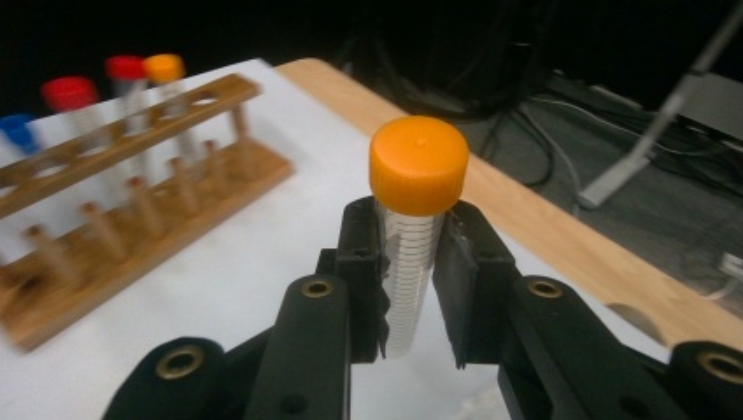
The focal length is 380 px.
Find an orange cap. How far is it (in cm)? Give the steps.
Position in the image: (419, 153)
Edges: (419, 116), (419, 214)
Apparent size = 214 - 116 = 98 px
True size: about 1.8 cm
Distance from the camera = focal length * true size / apparent size = 380 * 1.8 / 98 = 7.0 cm
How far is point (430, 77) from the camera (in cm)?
151.2
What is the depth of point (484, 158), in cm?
146.5
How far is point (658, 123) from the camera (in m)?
1.319
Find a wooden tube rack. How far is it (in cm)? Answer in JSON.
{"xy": [83, 265], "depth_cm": 27.5}
